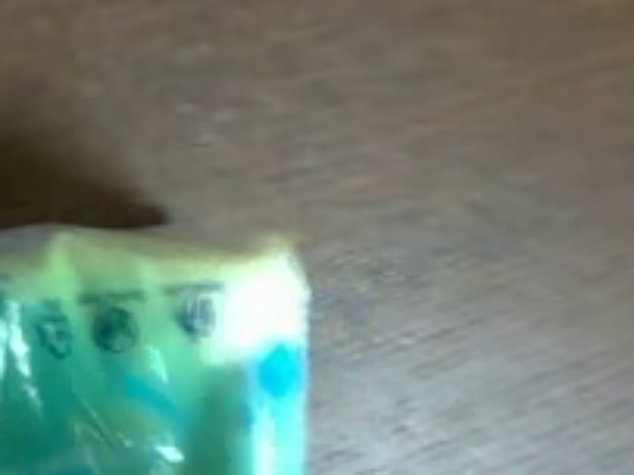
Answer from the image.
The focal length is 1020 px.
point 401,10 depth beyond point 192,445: 0.06 metres
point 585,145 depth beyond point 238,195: 0.03 metres
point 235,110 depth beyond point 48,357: 0.05 metres
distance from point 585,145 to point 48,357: 0.11 metres
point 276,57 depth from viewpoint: 0.14 metres
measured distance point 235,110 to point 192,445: 0.06 metres
